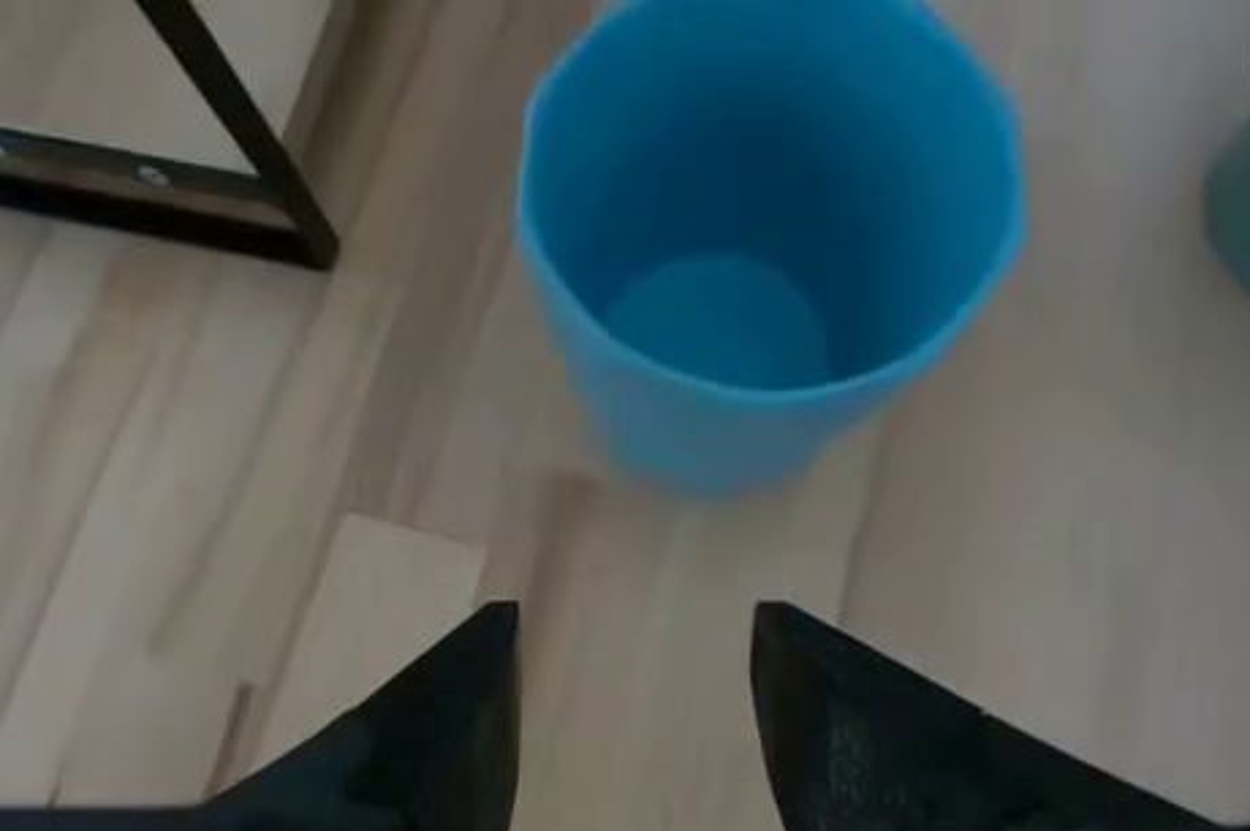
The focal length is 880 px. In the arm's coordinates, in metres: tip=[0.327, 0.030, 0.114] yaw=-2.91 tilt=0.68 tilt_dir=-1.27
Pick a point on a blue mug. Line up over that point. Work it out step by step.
Blue mug: at (773, 188)
Going straight down, the gripper lands at: (639, 730)
Offset right in the picture ≈ 0.035 m
Offset up in the picture ≈ 0.126 m
Picture right, in the arm's axes = (cos(yaw), sin(yaw)) = (cos(-2.91), sin(-2.91)) = (-0.973, -0.230)
Picture up, in the arm's axes = (-sin(yaw), cos(yaw)) = (0.230, -0.973)
Move = offset right × picture right + offset up × picture up = 0.035 × (-0.973, -0.230) + 0.126 × (0.230, -0.973) = (-0.005, -0.131) m
Target = tip + move = (0.327, 0.030) + (-0.005, -0.131) = (0.322, -0.101) m
Length of the move = √((-0.005)² + (-0.131)²) = 0.131 m
Lined up to begin with (within 0.02 m)? 0.131 ≥ 0.02, so no
